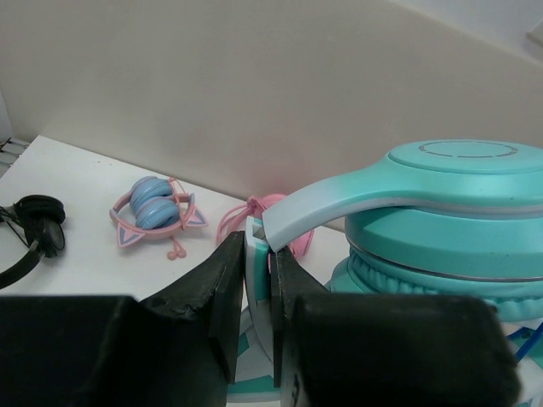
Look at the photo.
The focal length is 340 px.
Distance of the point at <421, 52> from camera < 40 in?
yep
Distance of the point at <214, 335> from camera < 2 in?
nope
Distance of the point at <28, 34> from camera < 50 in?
yep
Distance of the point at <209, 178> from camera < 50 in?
yep
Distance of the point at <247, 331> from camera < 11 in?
yep
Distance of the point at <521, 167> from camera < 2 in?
nope
